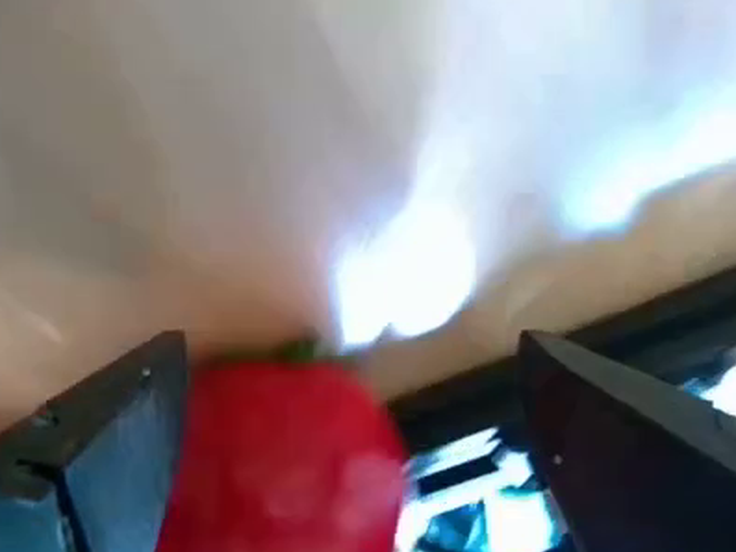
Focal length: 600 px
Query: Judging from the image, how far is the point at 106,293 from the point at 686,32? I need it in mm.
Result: 107
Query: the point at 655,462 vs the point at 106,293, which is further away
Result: point at 106,293
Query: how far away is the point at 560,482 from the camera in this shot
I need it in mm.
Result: 98
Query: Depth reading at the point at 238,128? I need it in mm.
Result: 88
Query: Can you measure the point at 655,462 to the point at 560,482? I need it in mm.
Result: 24
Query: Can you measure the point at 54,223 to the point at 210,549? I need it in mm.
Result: 64
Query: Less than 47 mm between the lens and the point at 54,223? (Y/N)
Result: N.
